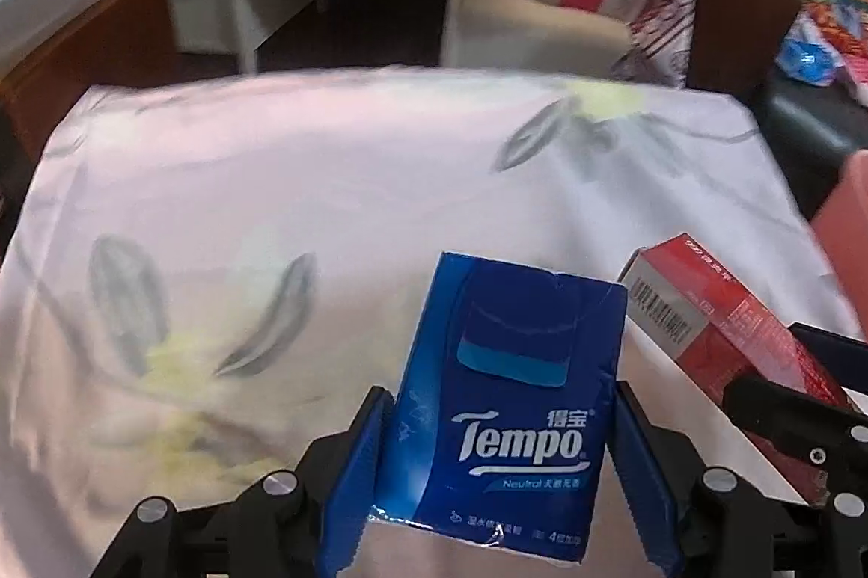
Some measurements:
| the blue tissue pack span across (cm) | 5 |
